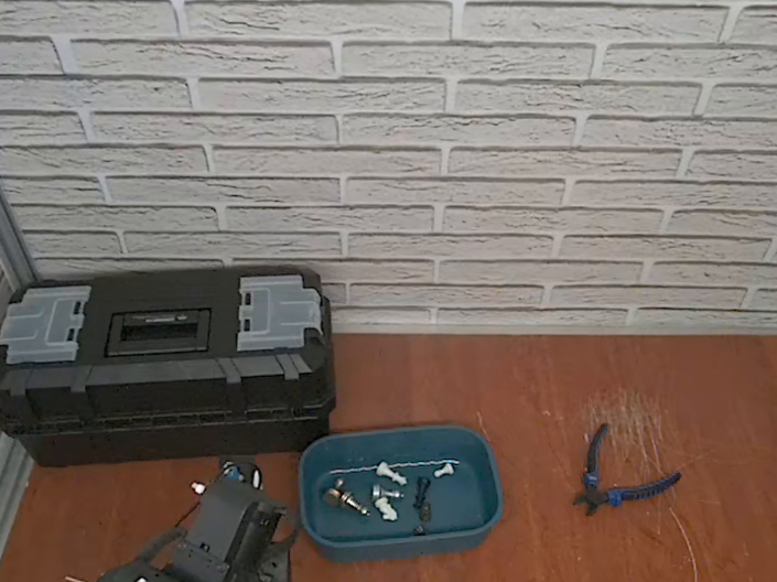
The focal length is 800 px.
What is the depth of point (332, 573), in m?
0.976
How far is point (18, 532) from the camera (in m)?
1.019
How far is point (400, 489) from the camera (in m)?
1.034
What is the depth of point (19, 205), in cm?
109.7
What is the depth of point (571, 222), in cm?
112.1
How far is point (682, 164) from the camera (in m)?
1.051
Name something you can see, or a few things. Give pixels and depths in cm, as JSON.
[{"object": "teal plastic storage tray", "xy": [370, 495], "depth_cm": 102.4}, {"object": "blue handled pliers", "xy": [592, 496], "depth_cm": 103.2}, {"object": "black plastic toolbox", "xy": [136, 367], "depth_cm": 94.1}]
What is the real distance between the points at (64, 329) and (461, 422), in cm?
53.4
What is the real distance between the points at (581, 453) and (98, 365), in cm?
63.3
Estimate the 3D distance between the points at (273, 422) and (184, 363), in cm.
13.0
